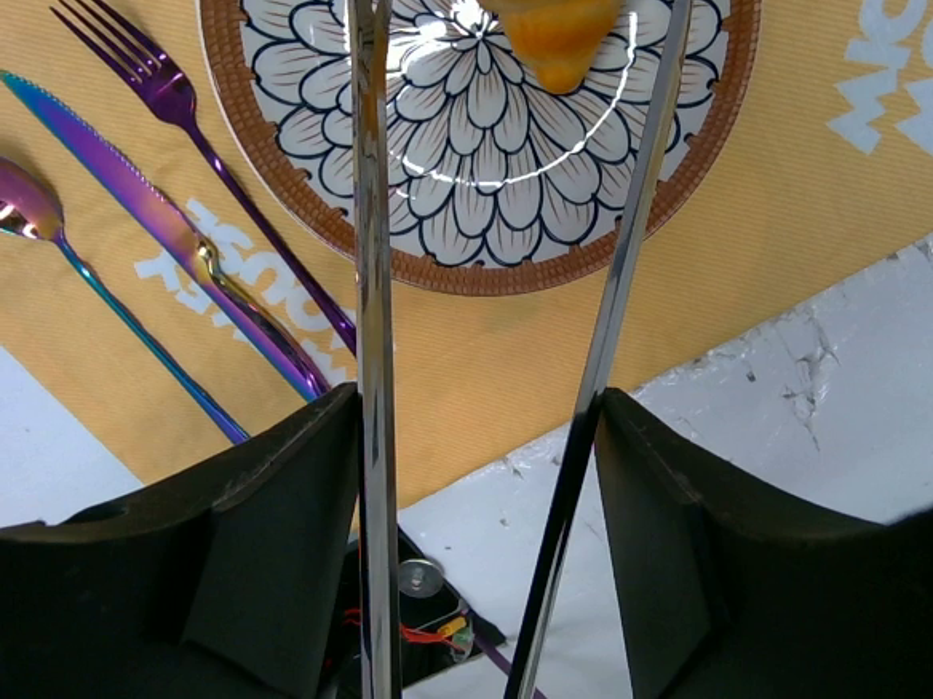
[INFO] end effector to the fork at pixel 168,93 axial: 6.7 inches
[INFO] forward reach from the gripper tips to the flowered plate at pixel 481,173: 5.6 inches
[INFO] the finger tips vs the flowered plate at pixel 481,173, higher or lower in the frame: Lower
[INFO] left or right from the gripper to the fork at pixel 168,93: Left
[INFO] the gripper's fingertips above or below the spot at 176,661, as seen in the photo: Above
